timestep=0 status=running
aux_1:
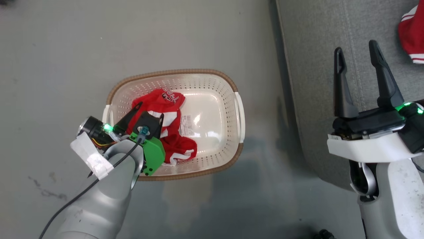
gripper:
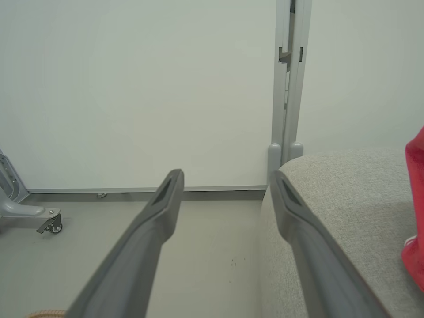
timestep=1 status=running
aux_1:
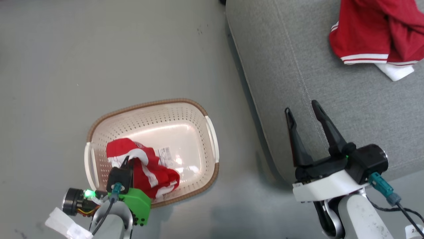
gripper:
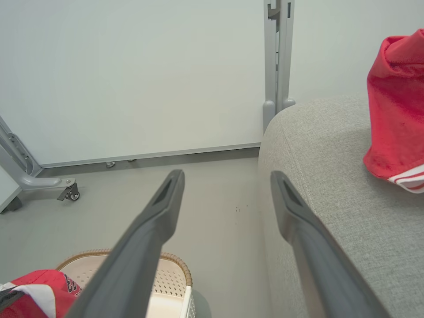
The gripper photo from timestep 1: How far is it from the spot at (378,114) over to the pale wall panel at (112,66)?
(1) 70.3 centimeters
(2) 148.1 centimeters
1
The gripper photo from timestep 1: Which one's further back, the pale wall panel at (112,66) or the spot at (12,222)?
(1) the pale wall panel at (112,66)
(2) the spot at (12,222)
2
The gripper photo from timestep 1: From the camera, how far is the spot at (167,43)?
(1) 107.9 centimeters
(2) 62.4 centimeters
2
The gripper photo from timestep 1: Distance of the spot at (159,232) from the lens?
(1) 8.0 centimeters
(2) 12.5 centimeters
1
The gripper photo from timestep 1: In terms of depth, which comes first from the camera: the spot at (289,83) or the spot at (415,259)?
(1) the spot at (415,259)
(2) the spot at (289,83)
1
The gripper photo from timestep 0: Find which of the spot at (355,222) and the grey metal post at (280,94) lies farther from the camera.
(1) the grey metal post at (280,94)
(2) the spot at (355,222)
1
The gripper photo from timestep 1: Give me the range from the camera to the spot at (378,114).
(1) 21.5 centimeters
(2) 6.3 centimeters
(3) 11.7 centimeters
1
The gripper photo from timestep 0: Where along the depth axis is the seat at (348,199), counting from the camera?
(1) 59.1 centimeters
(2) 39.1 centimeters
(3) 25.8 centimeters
3
